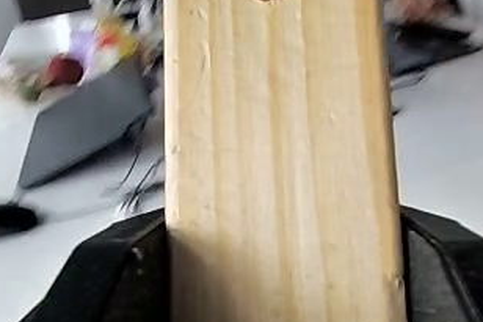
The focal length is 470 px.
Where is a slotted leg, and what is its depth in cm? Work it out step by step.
Pixel: (281, 171)
Endpoints: (167, 157), (392, 154)
Span in the image = √((392 - 167)² + (157 - 154)²) = 225 px
Physical span ≈ 4.1 cm
Distance = focal length · physical span / span in the image = 470 · 4.1 / 225 = 8.6 cm
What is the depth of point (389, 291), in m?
0.079
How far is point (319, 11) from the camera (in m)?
0.089
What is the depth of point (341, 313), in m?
0.079
